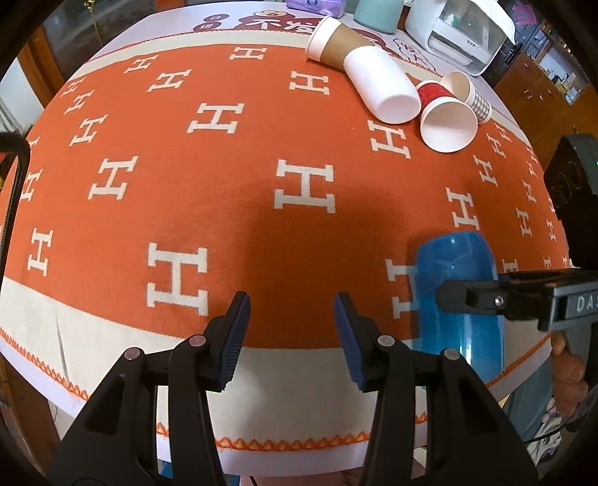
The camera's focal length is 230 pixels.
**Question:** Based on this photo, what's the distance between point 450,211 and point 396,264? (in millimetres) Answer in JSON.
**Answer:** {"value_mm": 96}

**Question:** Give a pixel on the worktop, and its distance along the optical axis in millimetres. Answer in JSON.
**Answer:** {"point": [262, 231], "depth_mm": 160}

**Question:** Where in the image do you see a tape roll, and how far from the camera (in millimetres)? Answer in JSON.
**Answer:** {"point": null, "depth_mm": null}

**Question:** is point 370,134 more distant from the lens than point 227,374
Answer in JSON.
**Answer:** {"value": true}

